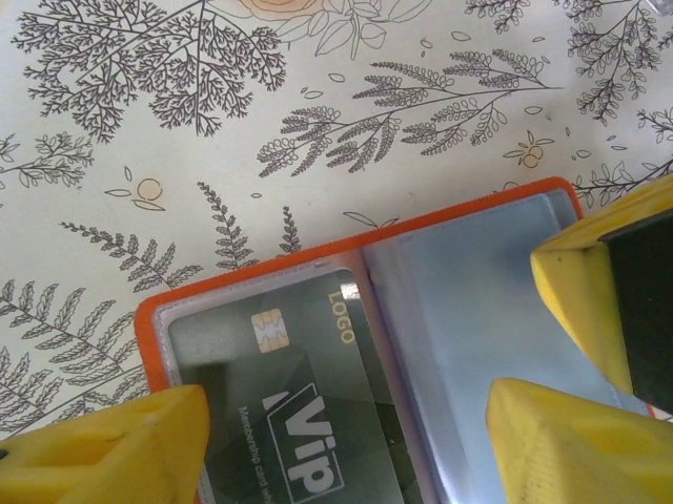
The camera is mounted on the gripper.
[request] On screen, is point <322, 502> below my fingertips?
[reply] Yes
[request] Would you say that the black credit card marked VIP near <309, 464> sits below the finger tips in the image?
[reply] Yes
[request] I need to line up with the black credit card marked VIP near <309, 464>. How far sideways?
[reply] 10 millimetres to the left
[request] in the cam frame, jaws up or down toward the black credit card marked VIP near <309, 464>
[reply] Down
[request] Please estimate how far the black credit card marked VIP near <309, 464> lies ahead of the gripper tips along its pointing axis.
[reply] Around 7 millimetres
